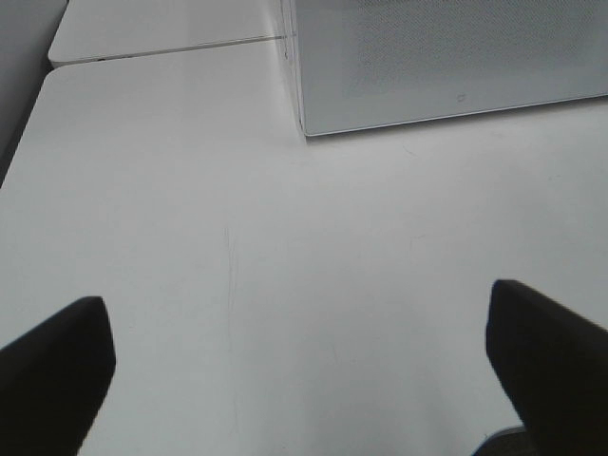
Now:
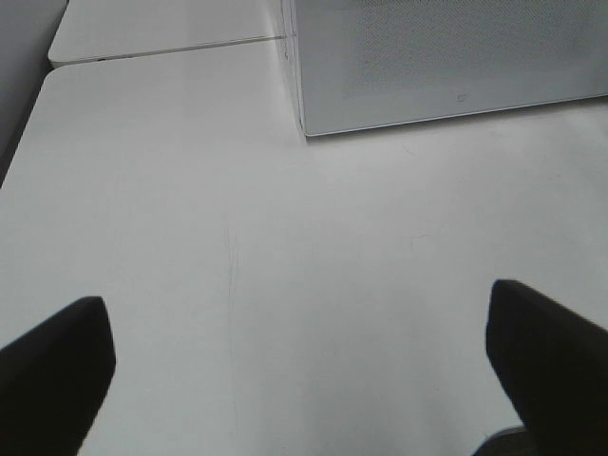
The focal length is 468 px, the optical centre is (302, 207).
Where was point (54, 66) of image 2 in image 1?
[54, 66]
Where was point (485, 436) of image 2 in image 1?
[485, 436]
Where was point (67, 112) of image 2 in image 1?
[67, 112]
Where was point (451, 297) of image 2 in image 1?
[451, 298]
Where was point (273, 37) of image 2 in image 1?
[272, 37]
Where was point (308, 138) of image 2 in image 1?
[308, 138]
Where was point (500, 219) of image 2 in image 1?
[500, 220]
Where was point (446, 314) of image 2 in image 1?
[446, 315]
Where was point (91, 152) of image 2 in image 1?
[91, 152]
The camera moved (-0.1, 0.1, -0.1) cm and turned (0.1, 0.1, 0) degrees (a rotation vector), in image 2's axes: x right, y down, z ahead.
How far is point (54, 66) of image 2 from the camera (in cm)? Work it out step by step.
Match in image 1: (54, 66)
Lens distortion: small
Without the rotation = (54, 66) rotated by (-0.1, -0.1, 0) degrees = (53, 67)
Parallax in x = 53 - 54 = -1 px, too small to triangulate
Depth by eye ≈ 71.7 cm
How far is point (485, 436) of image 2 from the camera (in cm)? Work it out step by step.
Match in image 1: (485, 436)
Lens distortion: small
Without the rotation = (485, 436) rotated by (-0.1, -0.1, 0) degrees = (484, 437)
Parallax in x = 484 - 485 = -1 px, too small to triangulate
Depth by eye ≈ 33.3 cm
